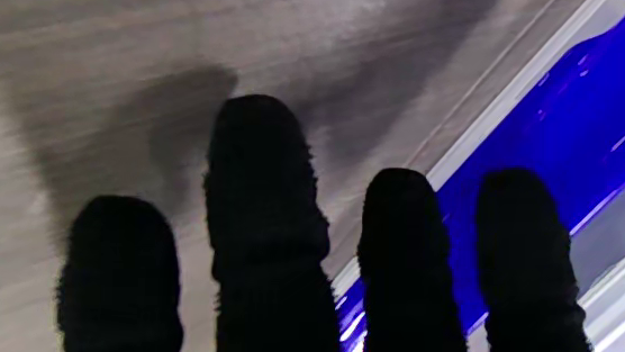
range to the spot at pixel [73, 145] (inches)	4.5
the spot at pixel [109, 240] camera depth (inches)	3.9
direct distance the spot at pixel [116, 242]–the spot at pixel [73, 145] (inches)	0.9
the spot at pixel [606, 317] observed depth (inches)	5.0
deeper object, the spot at pixel [107, 186] vs the spot at pixel [81, 218]	spot at pixel [107, 186]
depth at the spot at pixel [111, 350] (inches)	3.7
the spot at pixel [116, 242] camera range (inches)	3.9
